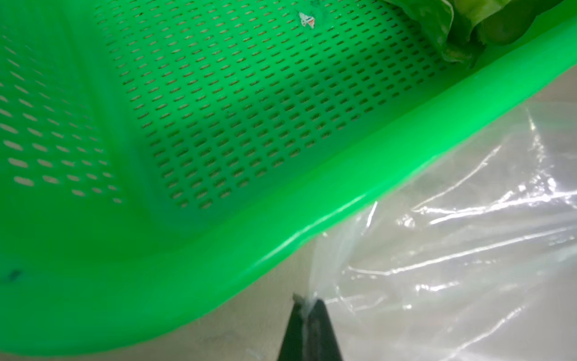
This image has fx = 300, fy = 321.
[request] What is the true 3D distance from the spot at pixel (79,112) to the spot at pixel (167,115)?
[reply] 43 mm
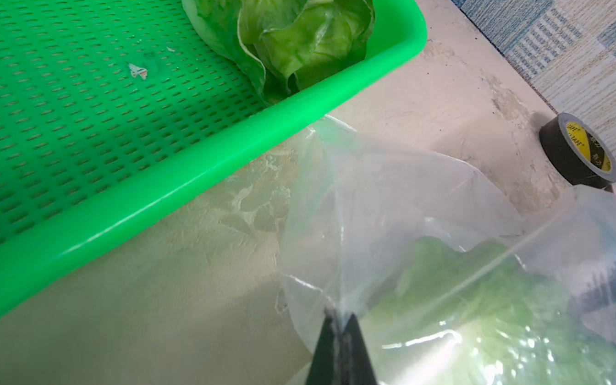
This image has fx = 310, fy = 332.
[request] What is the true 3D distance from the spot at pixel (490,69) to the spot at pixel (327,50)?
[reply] 354 mm
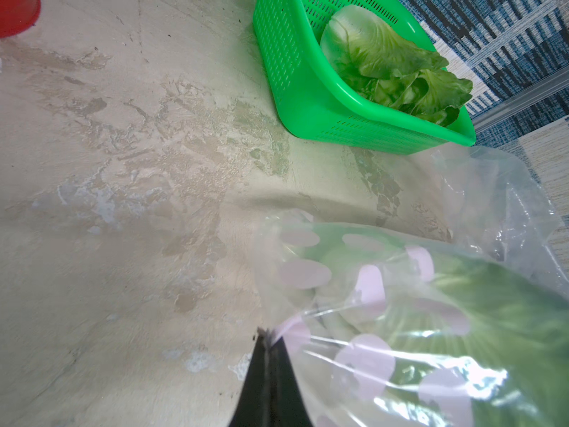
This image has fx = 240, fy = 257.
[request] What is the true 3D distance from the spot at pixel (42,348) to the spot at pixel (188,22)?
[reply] 295 mm
